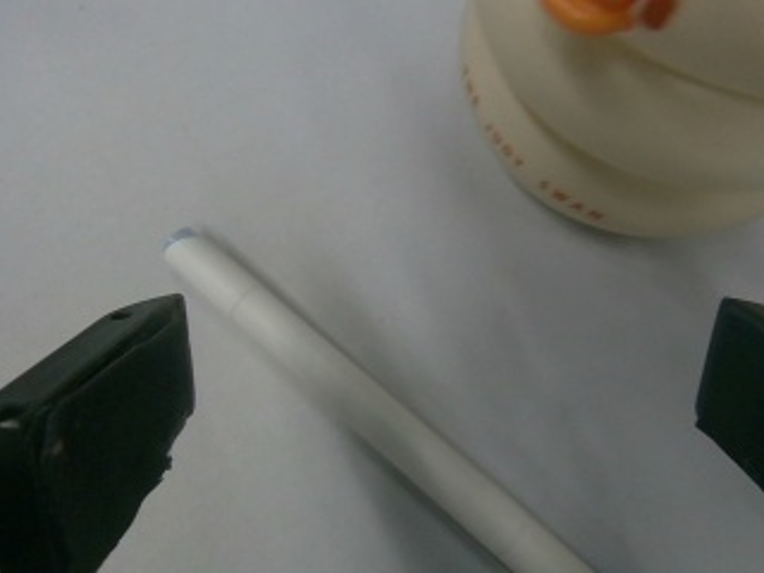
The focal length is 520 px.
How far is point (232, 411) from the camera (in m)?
0.145
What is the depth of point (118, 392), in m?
0.066
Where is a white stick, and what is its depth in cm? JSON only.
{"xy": [473, 500], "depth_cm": 12.6}
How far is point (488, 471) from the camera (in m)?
0.137
